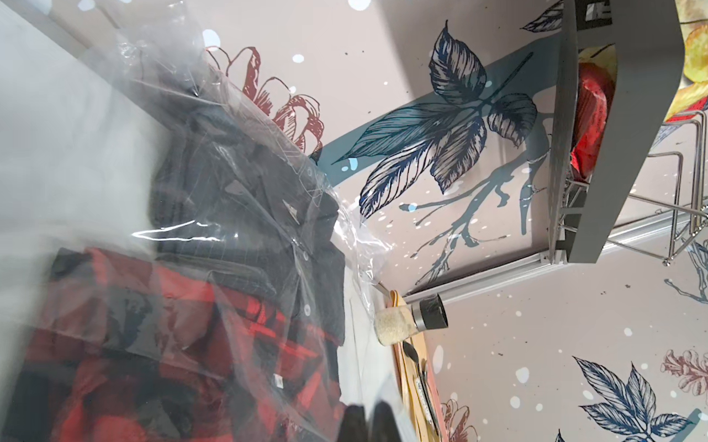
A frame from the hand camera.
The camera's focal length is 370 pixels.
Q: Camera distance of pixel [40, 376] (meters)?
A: Pixel [40, 376] sits about 0.191 m away.
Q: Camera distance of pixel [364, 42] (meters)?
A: Pixel [364, 42] sits about 0.372 m away.
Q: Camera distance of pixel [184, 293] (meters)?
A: Pixel [184, 293] sits about 0.292 m away.
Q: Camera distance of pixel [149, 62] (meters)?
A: Pixel [149, 62] sits about 0.326 m away.
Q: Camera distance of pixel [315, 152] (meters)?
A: Pixel [315, 152] sits about 0.490 m away.
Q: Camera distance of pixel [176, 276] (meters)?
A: Pixel [176, 276] sits about 0.290 m away.
